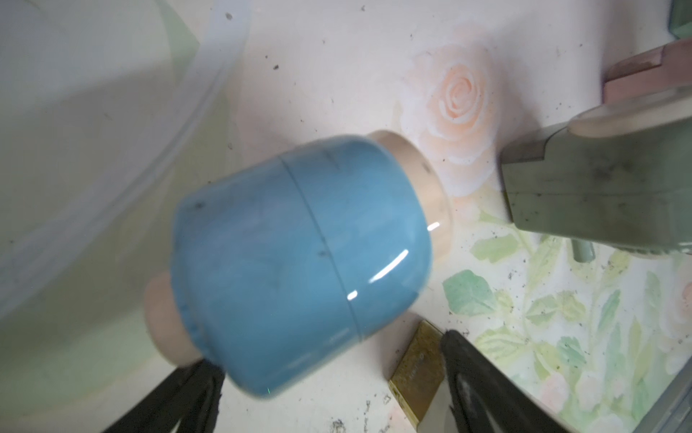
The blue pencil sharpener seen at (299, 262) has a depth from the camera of 2.1 in.
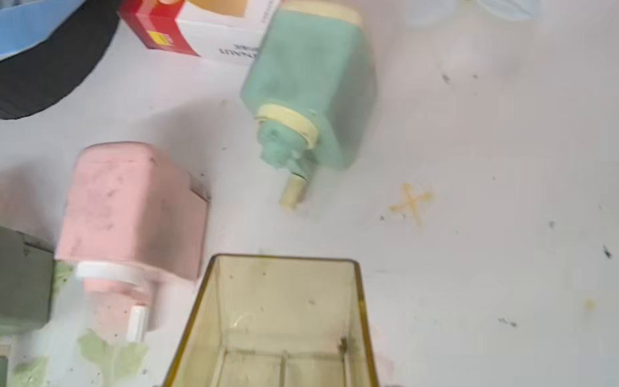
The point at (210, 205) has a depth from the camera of 11.9 in.
